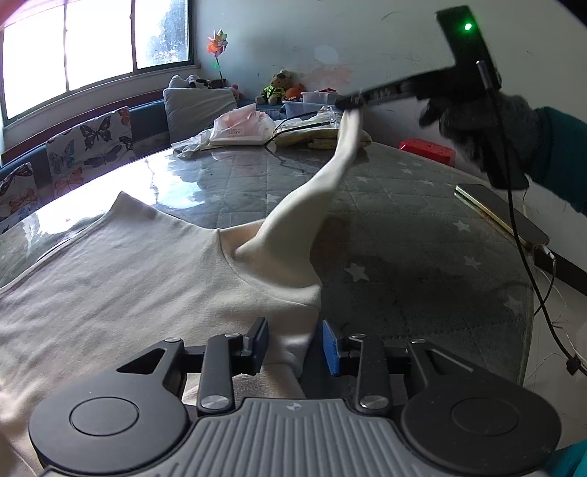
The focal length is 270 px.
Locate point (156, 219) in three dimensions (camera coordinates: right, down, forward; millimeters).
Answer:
(-163, -45, 287)

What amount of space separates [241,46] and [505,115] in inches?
95.55

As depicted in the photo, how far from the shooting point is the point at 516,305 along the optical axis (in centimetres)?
18.3

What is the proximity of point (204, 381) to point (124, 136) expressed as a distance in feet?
6.068

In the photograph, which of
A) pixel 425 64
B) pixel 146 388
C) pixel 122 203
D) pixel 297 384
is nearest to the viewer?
pixel 146 388

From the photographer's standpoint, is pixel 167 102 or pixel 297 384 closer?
pixel 297 384

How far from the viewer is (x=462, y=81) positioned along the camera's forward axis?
0.155m

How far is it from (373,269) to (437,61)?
1.541 meters

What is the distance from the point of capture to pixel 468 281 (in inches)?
8.25

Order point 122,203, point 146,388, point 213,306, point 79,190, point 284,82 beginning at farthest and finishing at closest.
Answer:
point 284,82 > point 79,190 > point 122,203 > point 213,306 > point 146,388

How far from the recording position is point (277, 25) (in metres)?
1.492

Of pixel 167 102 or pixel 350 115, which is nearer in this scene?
pixel 350 115

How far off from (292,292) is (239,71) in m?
2.462

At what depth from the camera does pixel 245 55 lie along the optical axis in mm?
1807

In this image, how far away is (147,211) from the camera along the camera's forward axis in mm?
293

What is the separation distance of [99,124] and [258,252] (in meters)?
1.737

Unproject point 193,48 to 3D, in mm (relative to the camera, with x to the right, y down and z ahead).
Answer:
(-1076, -2210, 2086)

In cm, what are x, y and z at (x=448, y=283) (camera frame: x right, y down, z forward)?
(13.2, 2.2, 20.8)

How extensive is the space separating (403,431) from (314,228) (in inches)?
7.13

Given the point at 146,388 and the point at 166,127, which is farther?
the point at 166,127

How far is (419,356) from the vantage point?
0.269 ft

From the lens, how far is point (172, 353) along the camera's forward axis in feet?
0.270

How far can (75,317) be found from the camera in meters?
0.172
